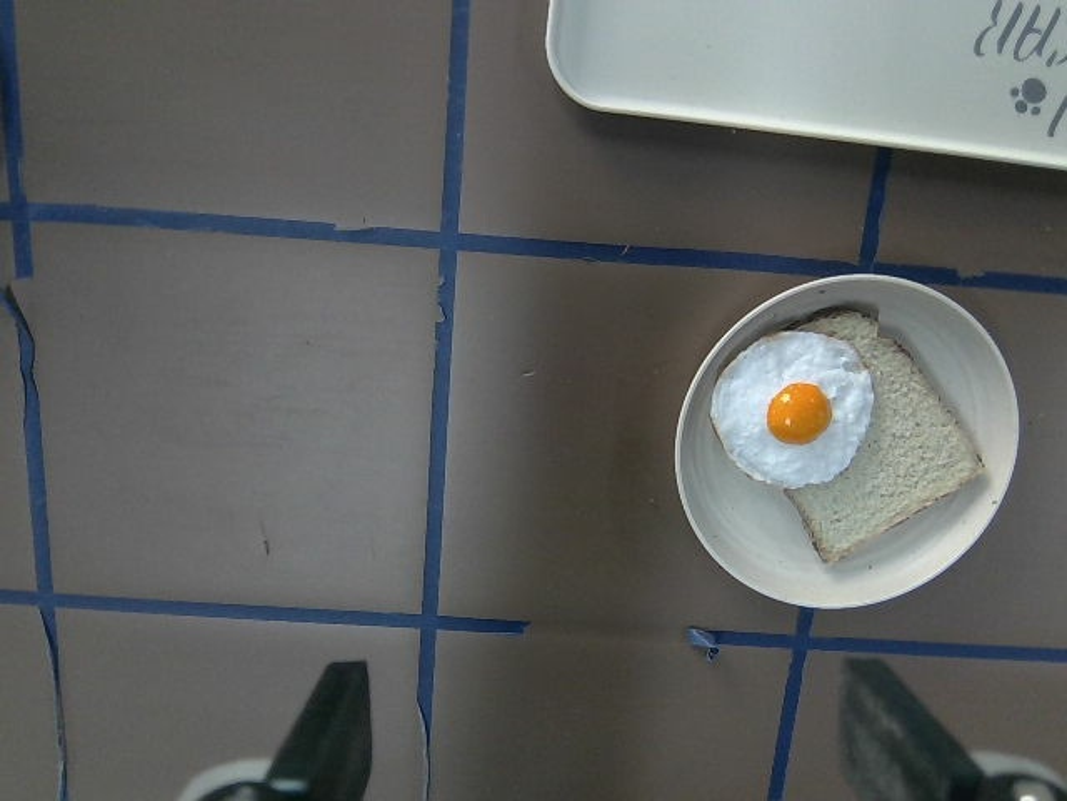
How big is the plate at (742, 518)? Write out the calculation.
Actual size ≈ 19.9 cm
Edge pixels: (676, 440), (1017, 440)
Size in pixels = 1017 - 676 = 341 px
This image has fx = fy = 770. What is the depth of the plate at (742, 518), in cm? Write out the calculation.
Distance = focal length · actual size / size in pixels = 770 · 19.9 / 341 = 44.9 cm
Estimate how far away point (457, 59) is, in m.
0.421
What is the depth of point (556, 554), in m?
0.487
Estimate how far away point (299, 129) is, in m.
0.427
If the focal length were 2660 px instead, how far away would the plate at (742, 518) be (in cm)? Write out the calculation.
Distance = focal length · actual size / size in pixels = 2660 · 19.9 / 341 = 155.2 cm
